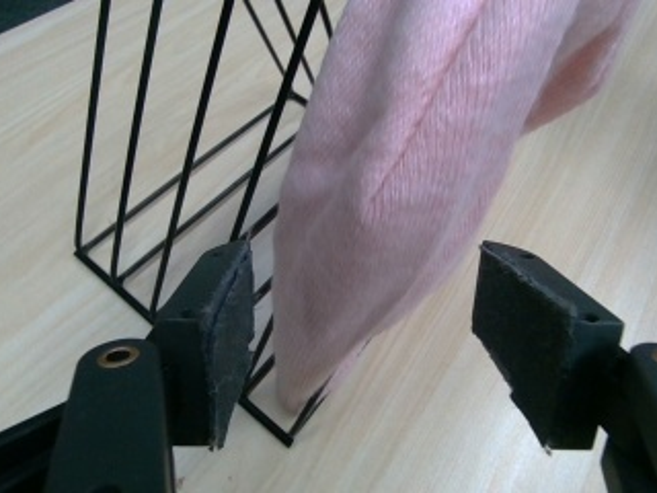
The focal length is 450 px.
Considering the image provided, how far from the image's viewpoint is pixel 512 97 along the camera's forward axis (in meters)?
0.10

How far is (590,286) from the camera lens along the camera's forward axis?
0.918 feet

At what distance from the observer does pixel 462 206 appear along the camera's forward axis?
0.363 ft

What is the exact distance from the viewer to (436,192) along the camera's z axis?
101 mm

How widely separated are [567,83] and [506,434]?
170mm

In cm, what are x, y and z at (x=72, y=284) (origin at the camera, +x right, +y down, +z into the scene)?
(-14.3, 2.1, 24.7)

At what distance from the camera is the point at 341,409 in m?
0.23

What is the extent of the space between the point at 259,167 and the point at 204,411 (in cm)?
11.2

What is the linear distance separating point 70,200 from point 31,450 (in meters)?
0.25

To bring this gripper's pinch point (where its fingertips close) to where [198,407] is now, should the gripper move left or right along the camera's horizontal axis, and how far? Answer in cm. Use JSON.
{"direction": "left", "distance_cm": 3.1}

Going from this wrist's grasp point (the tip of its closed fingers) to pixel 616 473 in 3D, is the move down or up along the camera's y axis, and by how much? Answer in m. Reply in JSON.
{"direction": "down", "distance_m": 0.025}

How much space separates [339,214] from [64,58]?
0.34 m

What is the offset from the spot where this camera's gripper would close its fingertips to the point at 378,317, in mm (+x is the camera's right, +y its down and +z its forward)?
(6, 13, 19)

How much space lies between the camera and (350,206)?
10.4 centimetres

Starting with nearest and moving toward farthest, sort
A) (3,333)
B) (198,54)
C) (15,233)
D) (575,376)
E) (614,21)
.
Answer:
(575,376) < (614,21) < (3,333) < (15,233) < (198,54)

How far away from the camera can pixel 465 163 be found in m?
0.10

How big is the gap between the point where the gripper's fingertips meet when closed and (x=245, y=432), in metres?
0.14

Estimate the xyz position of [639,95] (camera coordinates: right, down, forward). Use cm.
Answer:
(27.1, -13.2, 38.7)

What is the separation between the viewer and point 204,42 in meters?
0.37

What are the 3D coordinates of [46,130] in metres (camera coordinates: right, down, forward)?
(-0.194, -0.080, 0.303)

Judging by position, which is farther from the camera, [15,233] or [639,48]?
[639,48]

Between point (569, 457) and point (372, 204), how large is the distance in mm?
205

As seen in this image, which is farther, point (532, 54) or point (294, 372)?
point (294, 372)

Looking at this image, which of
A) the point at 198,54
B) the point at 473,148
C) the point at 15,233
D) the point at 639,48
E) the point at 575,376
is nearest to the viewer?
the point at 575,376

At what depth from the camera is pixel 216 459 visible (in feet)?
0.69

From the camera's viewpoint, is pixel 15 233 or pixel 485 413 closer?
pixel 485 413

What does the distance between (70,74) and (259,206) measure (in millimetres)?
188
